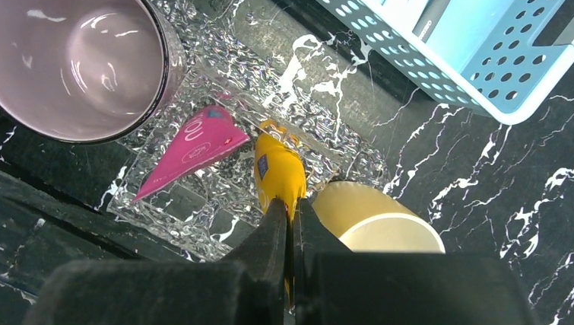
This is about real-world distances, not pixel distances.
Between pixel (530, 65) and pixel (520, 56), the distance is 0.016 m.
In camera coordinates, pixel (520, 56) has a depth of 0.233 m.
Of pixel (93, 102) and pixel (86, 255), the one nearer the lens is pixel (93, 102).
The camera's distance to pixel (449, 11) comes out to 0.266 m.
Seen from the camera, pixel (458, 168) lies at a depth of 0.305 m.
Measured from the camera, pixel (429, 151) is 0.297 m away.
